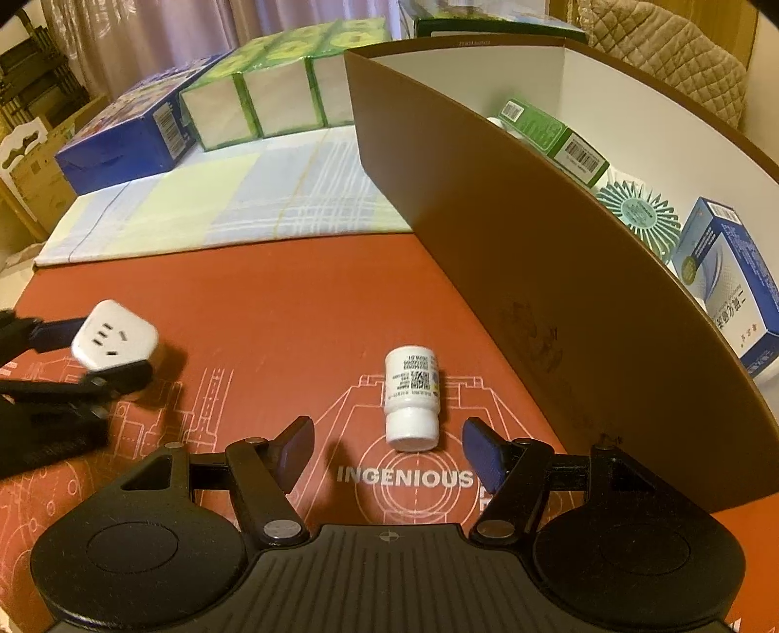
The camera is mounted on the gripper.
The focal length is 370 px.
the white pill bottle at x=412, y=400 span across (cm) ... 2.7
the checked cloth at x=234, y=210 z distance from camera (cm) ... 29.9
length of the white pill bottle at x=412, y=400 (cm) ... 5.2
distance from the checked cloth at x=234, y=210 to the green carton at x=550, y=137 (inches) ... 10.8
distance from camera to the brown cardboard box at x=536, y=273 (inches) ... 5.4
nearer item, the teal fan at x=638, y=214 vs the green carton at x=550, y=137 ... teal fan
